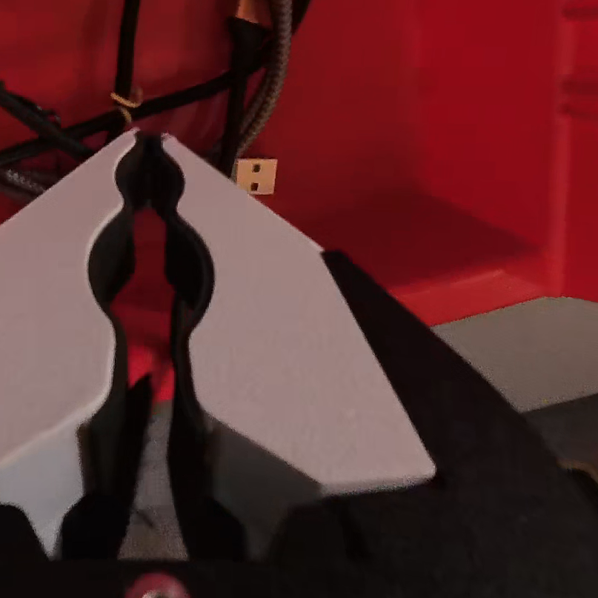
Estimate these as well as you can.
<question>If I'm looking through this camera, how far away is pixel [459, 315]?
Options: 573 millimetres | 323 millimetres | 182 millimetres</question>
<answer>182 millimetres</answer>
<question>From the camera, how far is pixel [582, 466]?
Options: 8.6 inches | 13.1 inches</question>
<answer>13.1 inches</answer>
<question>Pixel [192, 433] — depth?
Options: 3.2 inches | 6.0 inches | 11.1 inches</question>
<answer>3.2 inches</answer>
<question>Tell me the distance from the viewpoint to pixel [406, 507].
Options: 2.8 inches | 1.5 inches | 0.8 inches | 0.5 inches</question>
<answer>2.8 inches</answer>
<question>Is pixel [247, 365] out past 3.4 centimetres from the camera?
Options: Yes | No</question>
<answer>Yes</answer>
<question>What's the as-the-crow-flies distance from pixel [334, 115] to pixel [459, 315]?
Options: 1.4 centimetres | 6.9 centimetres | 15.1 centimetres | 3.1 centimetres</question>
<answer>6.9 centimetres</answer>
